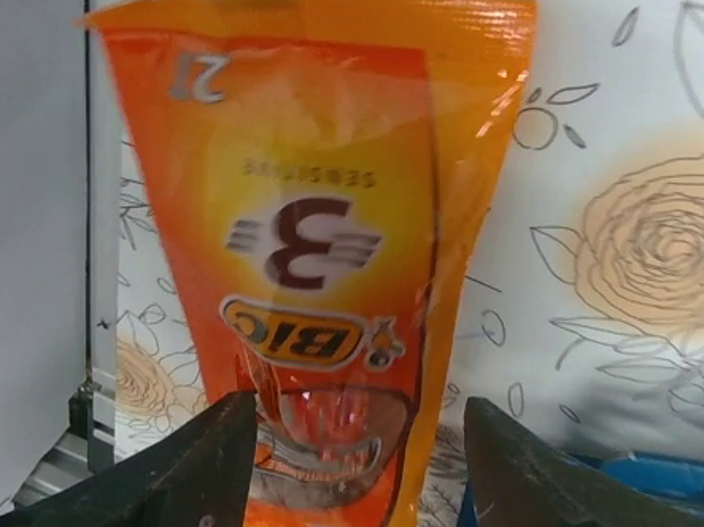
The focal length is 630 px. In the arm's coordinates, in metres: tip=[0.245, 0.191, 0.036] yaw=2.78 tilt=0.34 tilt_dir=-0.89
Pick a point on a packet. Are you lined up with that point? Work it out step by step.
Packet: at (321, 134)
Where the gripper would land: (358, 409)
Gap right in the image ≈ -0.008 m
Gap up in the image ≈ 0.066 m
Image right, in the arm's axes = (cos(yaw), sin(yaw)) = (cos(2.78), sin(2.78)) = (-0.935, 0.354)
Image up, in the arm's axes = (-sin(yaw), cos(yaw)) = (-0.354, -0.935)
Move = gap right · image right + gap up · image up = -0.008 · (-0.935, 0.354) + 0.066 · (-0.354, -0.935) = (-0.016, -0.065) m
New position = tip + move = (0.245, 0.191) + (-0.016, -0.065) = (0.229, 0.126) m
Distance to move = √((-0.016)² + (-0.065)²) = 0.067 m
Lined up (within 0.02 m)? 0.067 ≥ 0.02, so no
